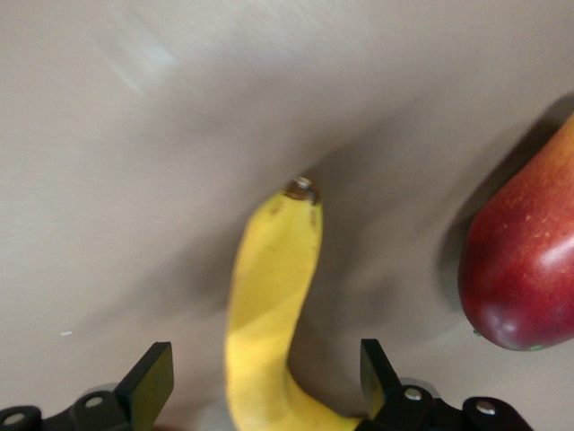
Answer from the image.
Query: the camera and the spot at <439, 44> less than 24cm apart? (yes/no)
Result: yes
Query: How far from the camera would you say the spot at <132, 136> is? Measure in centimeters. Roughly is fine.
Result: 16cm
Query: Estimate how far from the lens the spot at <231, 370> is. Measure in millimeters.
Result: 176mm
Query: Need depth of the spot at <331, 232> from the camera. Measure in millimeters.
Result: 181mm
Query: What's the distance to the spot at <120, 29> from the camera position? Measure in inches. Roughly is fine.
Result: 6in
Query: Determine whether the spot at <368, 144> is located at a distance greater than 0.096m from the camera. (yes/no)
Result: yes
